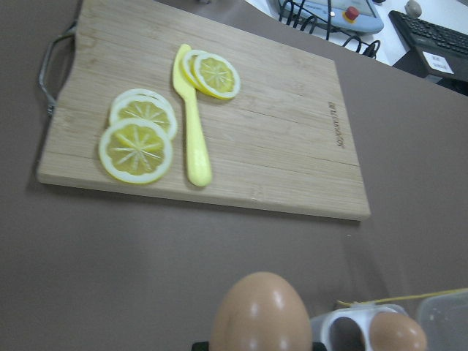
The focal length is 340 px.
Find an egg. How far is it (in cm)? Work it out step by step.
Position in the image: (262, 316)
Edges: (217, 311), (306, 311)
Size in the image = 306 − 217 = 89 px
Physical size ≈ 4.1 cm
Depth = focal length × physical size ÷ size in the image = 340 × 4.1 ÷ 89 = 15.7 cm
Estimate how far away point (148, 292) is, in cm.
26.3
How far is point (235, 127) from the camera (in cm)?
35.4
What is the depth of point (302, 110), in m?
0.412
